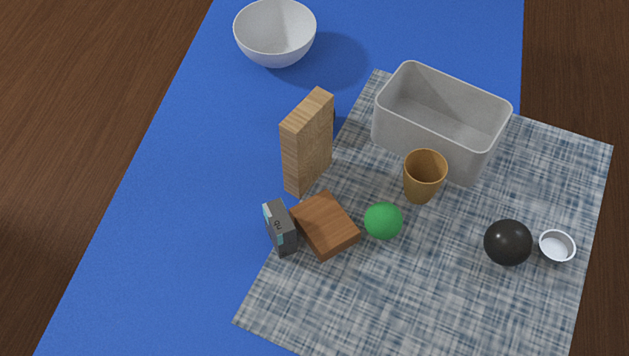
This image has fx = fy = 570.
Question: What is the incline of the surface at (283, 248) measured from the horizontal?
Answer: 90°

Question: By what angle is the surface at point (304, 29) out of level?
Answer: 60°

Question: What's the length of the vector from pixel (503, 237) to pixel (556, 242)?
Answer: 11.8 centimeters

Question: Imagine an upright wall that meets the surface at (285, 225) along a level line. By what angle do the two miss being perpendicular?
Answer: 0°

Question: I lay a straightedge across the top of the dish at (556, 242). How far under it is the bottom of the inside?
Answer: 1.5 centimeters

